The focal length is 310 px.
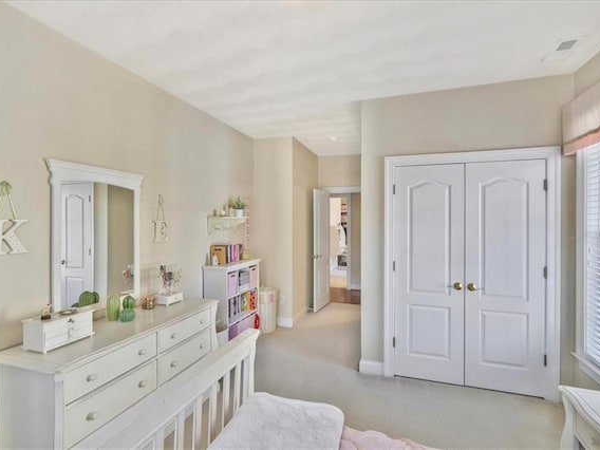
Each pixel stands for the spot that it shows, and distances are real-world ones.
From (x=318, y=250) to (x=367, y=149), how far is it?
8.44ft

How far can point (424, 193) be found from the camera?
9.69 ft

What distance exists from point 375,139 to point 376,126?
0.44ft

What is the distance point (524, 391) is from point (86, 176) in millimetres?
3828

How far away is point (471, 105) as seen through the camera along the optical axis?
2864 millimetres

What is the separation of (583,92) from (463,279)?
1688 mm

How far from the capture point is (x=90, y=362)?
1.62 meters

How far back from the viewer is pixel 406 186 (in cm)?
300

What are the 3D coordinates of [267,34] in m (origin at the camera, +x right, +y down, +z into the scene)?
(-0.21, -1.23, 2.02)

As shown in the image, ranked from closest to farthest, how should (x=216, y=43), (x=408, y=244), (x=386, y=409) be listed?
(x=216, y=43), (x=386, y=409), (x=408, y=244)

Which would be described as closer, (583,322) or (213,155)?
(583,322)

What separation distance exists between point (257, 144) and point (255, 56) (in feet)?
7.63

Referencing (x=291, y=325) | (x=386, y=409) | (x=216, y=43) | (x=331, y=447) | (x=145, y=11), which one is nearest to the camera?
(x=331, y=447)

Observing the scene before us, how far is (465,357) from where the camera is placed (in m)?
2.85

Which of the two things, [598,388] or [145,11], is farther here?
[598,388]

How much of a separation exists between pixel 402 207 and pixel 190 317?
211 centimetres

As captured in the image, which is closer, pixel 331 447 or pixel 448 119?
pixel 331 447

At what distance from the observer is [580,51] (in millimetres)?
2287

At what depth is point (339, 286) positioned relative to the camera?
7.56 m

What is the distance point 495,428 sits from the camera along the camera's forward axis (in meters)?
2.30

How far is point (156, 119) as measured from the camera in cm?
277

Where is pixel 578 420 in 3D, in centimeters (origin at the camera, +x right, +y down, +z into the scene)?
(130, 92, 151)

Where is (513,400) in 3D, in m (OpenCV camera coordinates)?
(1.76, 1.45, 2.64)
